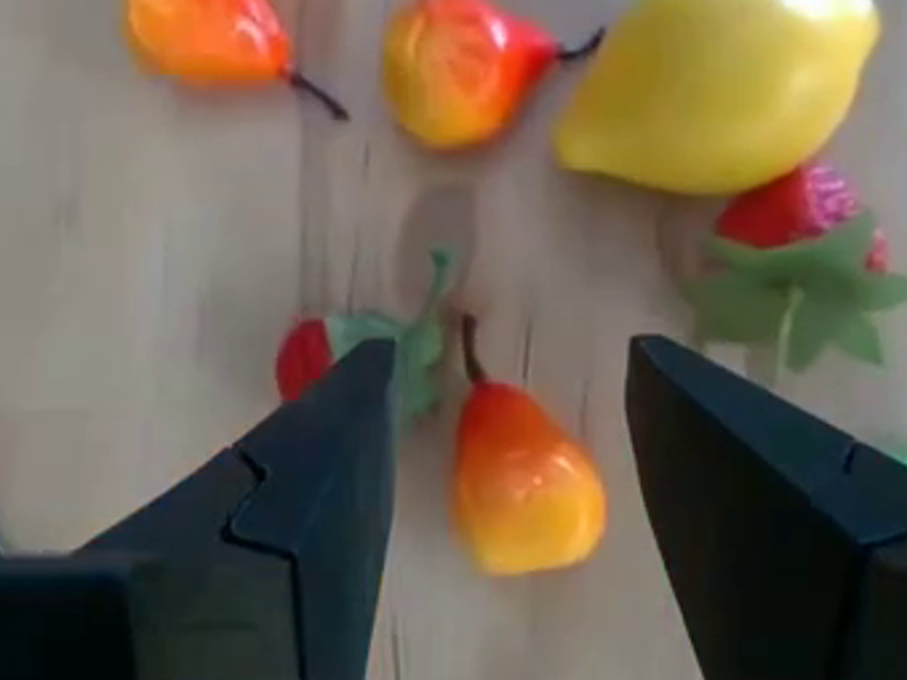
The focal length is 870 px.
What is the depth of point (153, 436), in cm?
18.5
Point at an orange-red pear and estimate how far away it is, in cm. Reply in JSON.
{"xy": [524, 486], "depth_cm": 15.5}
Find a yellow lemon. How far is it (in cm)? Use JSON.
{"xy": [721, 76], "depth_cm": 15.3}
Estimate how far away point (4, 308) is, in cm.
18.9
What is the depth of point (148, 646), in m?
0.036
